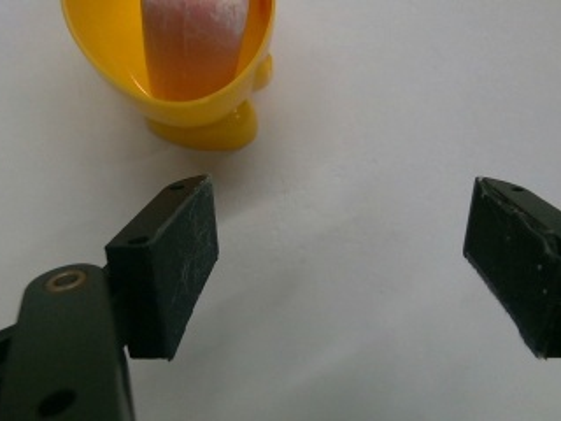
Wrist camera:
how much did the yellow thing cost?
can't tell from the photo
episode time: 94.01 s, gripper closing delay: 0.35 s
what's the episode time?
the episode time is 94.01 s.
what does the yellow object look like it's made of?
probably shiny plastic
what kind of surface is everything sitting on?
it's a plain, pale white or greyish surface.
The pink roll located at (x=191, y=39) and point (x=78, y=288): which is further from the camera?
pink roll located at (x=191, y=39)
